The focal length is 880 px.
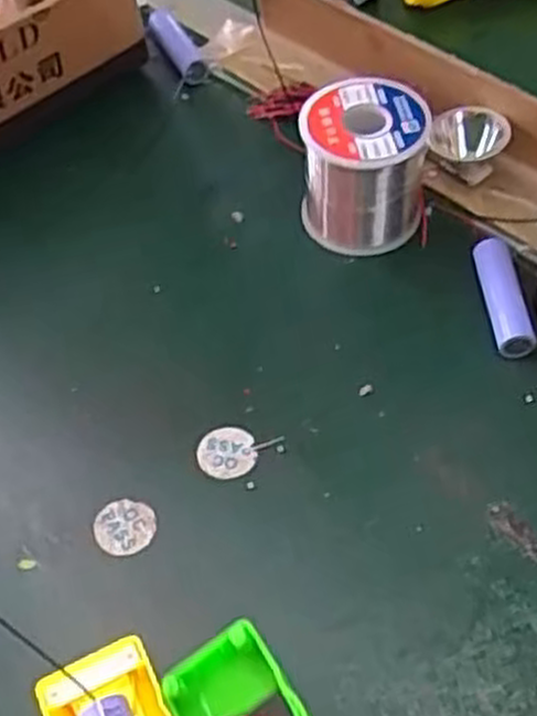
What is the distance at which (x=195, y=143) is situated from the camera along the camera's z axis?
537mm

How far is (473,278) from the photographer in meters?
0.449

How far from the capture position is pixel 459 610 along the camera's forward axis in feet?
1.157

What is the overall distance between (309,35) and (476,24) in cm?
14.6

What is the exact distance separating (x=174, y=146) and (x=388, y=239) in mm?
149

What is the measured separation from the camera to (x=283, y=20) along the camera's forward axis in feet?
1.851

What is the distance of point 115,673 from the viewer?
33.7 cm

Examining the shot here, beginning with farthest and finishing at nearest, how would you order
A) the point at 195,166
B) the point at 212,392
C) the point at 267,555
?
the point at 195,166 → the point at 212,392 → the point at 267,555

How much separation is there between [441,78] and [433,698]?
0.334 metres

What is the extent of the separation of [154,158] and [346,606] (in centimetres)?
29.9

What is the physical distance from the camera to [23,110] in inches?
21.16

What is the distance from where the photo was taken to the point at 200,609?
361 mm

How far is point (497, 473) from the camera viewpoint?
39.2cm

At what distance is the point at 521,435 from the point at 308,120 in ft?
0.618

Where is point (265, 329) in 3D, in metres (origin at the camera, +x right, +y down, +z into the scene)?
(-0.002, -0.015, 0.448)

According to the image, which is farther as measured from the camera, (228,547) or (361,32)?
(361,32)

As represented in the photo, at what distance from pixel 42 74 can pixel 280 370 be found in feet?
0.798

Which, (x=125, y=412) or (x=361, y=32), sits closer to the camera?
(x=125, y=412)

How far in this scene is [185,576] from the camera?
0.370 m

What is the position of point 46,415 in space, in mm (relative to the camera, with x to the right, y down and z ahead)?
(-109, 28, 432)

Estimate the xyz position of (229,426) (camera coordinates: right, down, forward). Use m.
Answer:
(-0.018, 0.032, 0.413)

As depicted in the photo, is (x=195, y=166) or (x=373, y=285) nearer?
(x=373, y=285)

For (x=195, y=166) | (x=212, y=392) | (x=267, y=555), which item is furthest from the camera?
(x=195, y=166)
